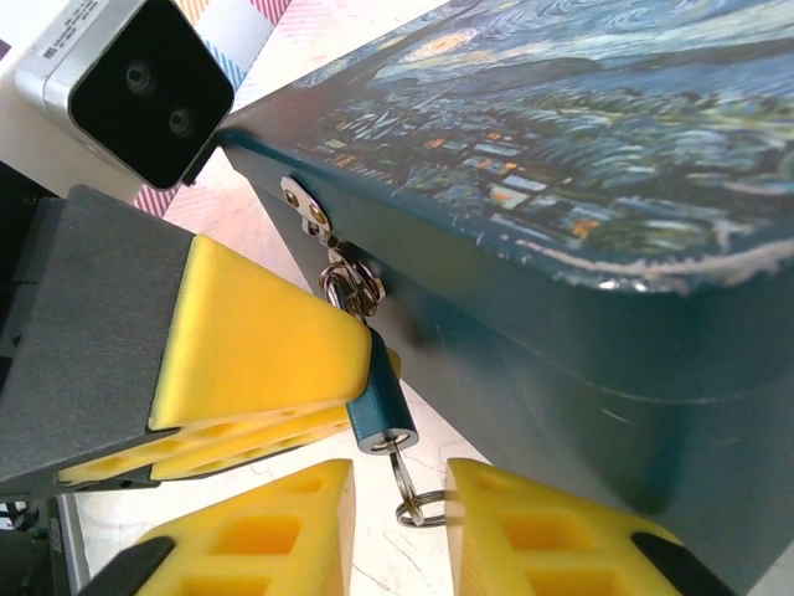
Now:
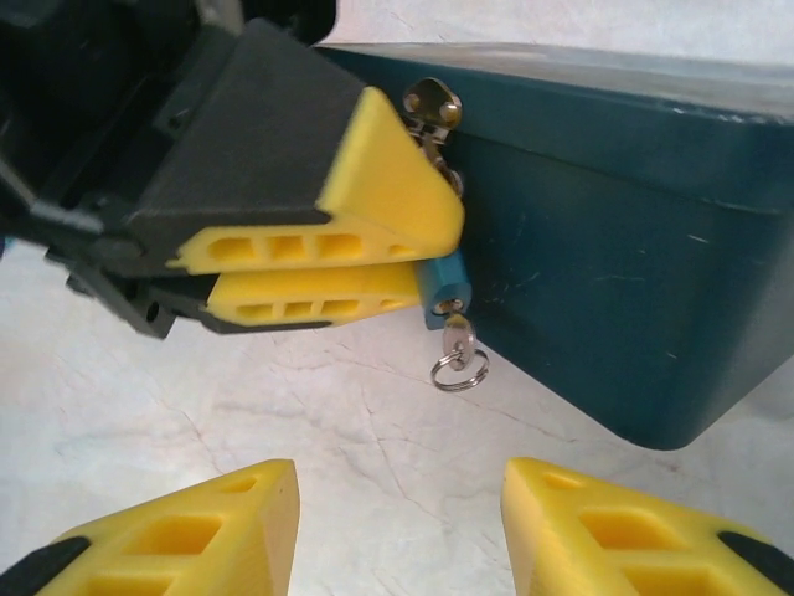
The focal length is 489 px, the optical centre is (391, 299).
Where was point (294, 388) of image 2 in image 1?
hidden
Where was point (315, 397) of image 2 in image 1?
hidden
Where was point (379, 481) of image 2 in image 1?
hidden
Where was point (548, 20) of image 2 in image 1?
out of view
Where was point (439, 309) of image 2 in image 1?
moved
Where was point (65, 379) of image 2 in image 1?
hidden
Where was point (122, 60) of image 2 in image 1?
out of view
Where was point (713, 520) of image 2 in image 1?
on the gripper
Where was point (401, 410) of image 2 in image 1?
hidden
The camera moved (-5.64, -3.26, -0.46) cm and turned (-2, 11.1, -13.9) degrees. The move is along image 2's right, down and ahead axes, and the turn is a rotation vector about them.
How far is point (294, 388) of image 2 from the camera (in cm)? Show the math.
Same point in image 1: hidden, so can't triangulate
Depth by eye: about 26.9 cm
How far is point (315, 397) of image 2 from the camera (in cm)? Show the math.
Same point in image 1: hidden, so can't triangulate
Depth by eye: about 26.0 cm
